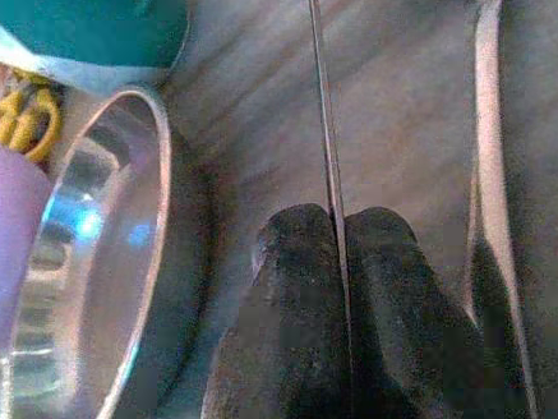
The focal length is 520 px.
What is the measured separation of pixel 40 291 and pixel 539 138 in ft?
0.857

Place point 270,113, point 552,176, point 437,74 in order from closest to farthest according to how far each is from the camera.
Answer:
1. point 552,176
2. point 437,74
3. point 270,113

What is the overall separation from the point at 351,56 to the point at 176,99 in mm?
120

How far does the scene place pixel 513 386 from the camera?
3.52 inches

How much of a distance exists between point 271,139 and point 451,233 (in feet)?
0.261

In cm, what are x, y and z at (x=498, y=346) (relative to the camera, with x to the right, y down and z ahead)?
(4.0, 2.5, 9.3)

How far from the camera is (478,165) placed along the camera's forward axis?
106 millimetres

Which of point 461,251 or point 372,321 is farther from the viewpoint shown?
point 461,251

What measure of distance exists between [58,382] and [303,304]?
0.220 metres

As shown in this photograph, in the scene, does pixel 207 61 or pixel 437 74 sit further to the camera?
pixel 207 61

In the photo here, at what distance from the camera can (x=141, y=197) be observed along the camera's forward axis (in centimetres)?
23.6

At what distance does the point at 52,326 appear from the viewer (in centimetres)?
26.7

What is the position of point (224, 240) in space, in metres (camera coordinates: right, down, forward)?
(-0.019, 0.011, 0.178)

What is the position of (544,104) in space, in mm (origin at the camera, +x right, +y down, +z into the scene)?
(51, -20, 98)

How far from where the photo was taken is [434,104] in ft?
0.395

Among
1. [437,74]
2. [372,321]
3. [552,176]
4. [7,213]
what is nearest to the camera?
[372,321]

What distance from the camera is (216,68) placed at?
0.219 metres

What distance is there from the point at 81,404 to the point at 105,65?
155 millimetres

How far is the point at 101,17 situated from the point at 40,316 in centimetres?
15.5

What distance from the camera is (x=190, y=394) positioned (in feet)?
0.564

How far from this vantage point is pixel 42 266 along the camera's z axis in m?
0.280

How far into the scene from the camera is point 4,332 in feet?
0.955

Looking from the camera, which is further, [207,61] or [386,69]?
[207,61]
